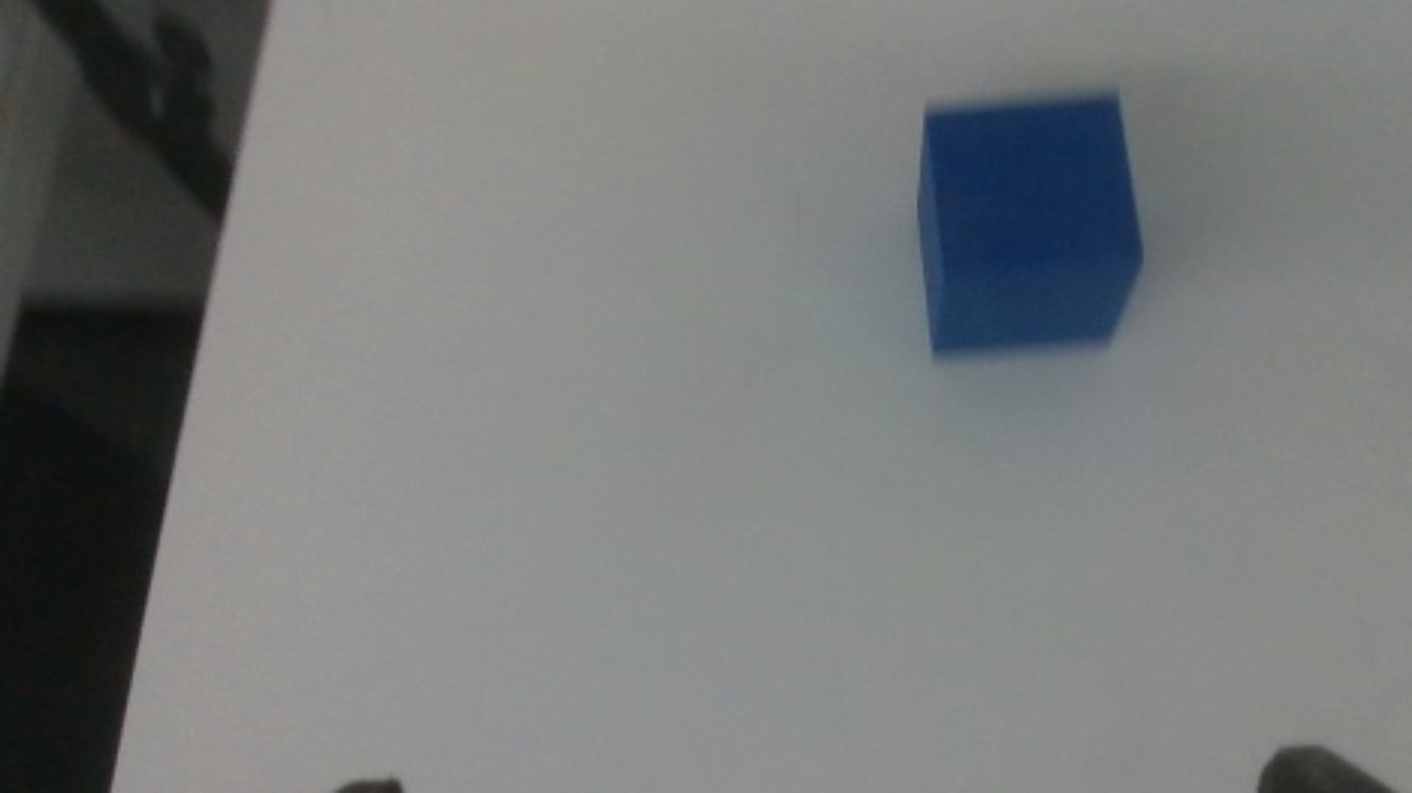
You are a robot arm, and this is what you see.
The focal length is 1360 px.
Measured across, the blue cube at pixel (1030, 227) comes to 0.05 meters.
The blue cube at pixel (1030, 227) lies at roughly 0.33 meters from the camera.
